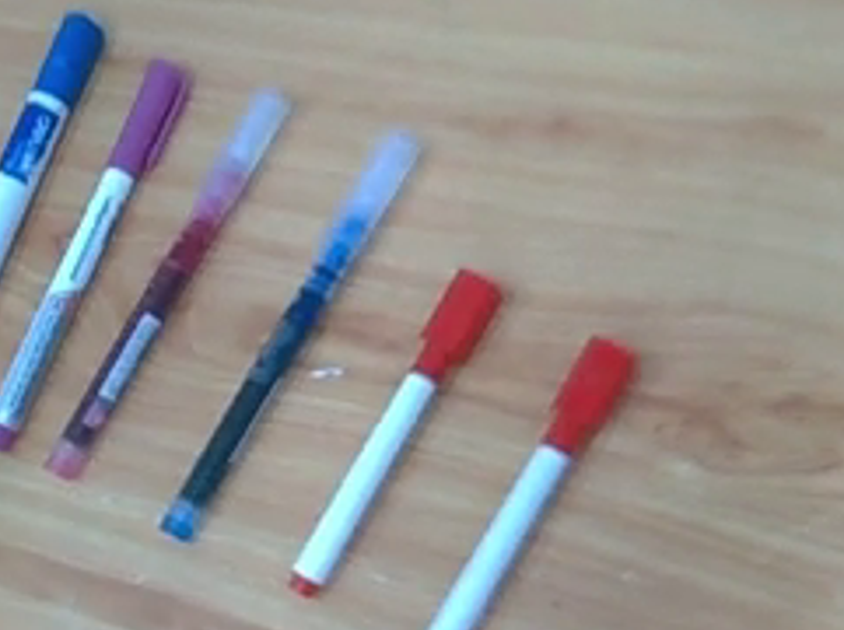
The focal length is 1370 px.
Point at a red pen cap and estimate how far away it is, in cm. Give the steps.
Pixel: (471, 299)
Opposite edges: (425, 376), (484, 277)
Size in the image = √((484 - 425)² + (376 - 277)²) = 115 px
Real size ≈ 3.3 cm
Distance = focal length × real size / size in the image = 1370 × 3.3 / 115 = 39.3 cm
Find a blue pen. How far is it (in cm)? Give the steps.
Pixel: (376, 190)
Opposite edges: (175, 537), (406, 136)
Size in the image = √((406 - 175)² + (537 - 136)²) = 463 px
Real size ≈ 14.1 cm
Distance = focal length × real size / size in the image = 1370 × 14.1 / 463 = 41.7 cm
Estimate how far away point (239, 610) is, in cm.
40.2
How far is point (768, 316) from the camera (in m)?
0.368
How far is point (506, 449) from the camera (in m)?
0.386
